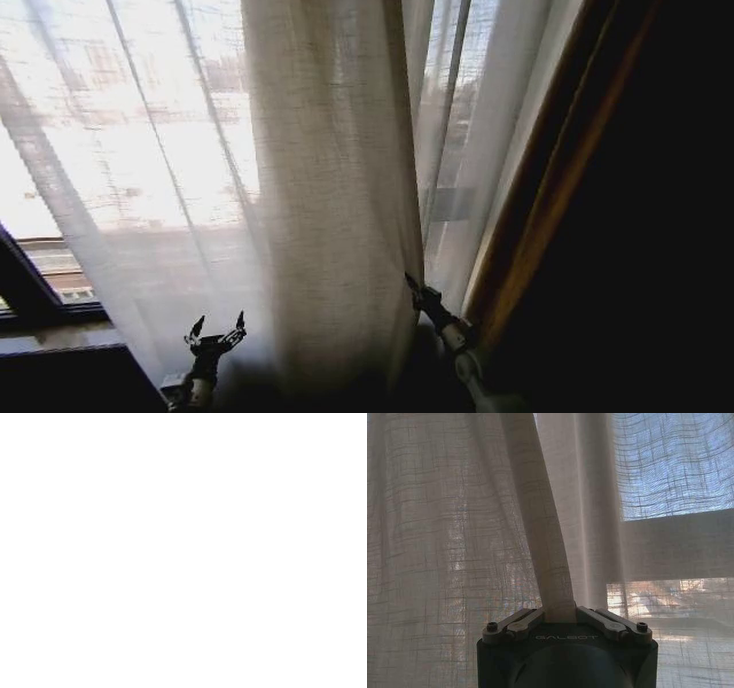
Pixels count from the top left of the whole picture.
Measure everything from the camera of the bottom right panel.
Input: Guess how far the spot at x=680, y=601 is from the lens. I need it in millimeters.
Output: 228mm
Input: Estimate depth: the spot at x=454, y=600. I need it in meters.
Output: 0.254m
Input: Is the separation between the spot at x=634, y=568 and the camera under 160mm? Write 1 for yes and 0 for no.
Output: 0
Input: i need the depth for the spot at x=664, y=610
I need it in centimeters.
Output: 22.8cm
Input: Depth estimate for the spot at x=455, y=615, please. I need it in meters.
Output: 0.252m
